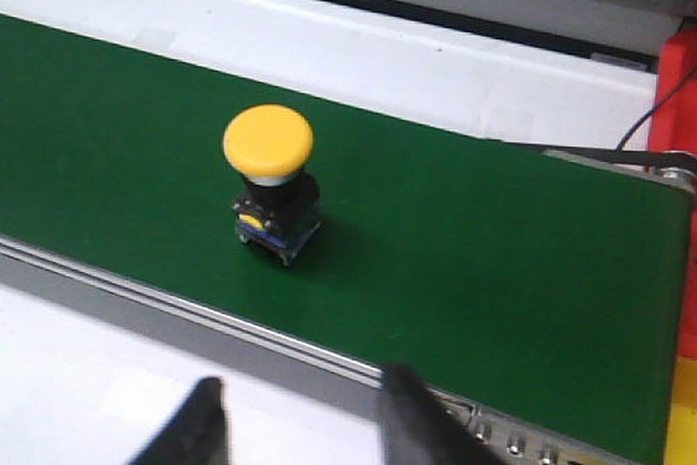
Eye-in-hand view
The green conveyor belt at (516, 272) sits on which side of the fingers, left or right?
right
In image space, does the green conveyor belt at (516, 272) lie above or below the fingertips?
above
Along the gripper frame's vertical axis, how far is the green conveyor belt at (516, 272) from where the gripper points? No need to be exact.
down by 6 centimetres
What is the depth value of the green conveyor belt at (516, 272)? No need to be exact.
roughly 33 centimetres
